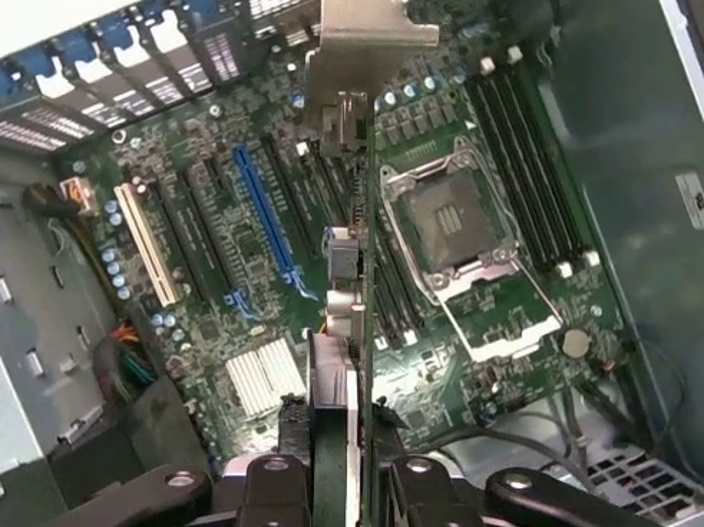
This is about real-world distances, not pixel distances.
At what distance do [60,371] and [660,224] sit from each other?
1.111ft

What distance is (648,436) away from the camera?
431 mm

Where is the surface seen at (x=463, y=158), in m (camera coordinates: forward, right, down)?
(0.392, 0.076, -0.072)

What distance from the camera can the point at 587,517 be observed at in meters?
0.09

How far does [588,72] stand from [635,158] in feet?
0.19

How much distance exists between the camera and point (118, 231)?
37.2 cm

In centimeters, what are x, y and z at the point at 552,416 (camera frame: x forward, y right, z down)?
(42.1, 14.4, 11.0)

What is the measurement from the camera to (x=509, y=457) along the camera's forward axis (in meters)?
0.42

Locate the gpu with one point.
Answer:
[344,327]

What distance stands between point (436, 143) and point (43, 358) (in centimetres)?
27.6

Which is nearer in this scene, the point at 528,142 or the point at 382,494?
the point at 382,494

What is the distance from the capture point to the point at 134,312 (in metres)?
0.36

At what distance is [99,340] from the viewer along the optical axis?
1.114 ft

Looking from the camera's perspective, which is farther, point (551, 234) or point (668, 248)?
point (551, 234)

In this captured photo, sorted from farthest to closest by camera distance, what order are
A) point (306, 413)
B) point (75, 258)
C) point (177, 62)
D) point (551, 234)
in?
point (551, 234) > point (75, 258) > point (177, 62) > point (306, 413)

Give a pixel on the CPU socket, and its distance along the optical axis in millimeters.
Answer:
[462,235], 395 millimeters

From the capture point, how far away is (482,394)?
40.6 cm

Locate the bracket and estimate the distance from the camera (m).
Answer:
(369, 30), 0.111 m

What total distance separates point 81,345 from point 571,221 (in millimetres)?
328

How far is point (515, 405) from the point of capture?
0.41 metres
